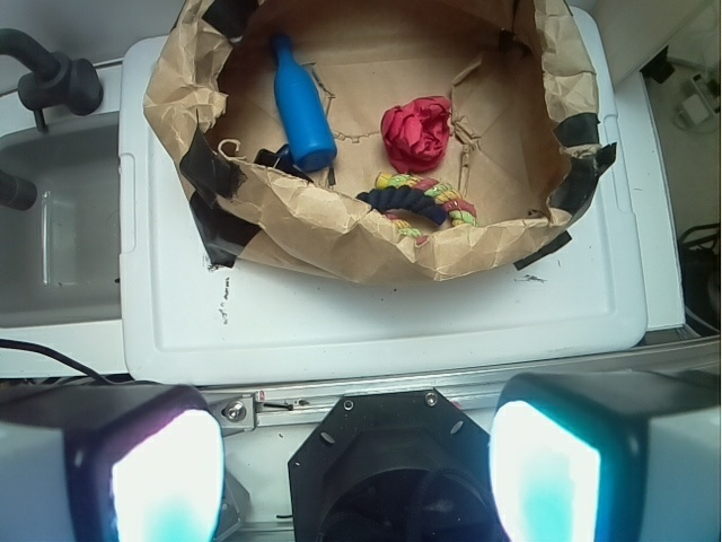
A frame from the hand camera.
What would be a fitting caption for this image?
Robot gripper facing an open bag of objects

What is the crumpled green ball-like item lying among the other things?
It's red or pinkish, not green.

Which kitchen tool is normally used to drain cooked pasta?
A colander

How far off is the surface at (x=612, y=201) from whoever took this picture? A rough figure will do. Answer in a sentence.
Its depth is about 281 mm.

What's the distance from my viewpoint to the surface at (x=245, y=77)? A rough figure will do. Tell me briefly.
About 304 mm from the camera.

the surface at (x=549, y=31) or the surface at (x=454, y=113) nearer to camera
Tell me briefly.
The surface at (x=549, y=31), I think.

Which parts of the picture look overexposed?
The bright glowing areas on the two gripper fingers at the bottom are washed out to white.

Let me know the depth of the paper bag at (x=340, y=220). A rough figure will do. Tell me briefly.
Around 183 mm.

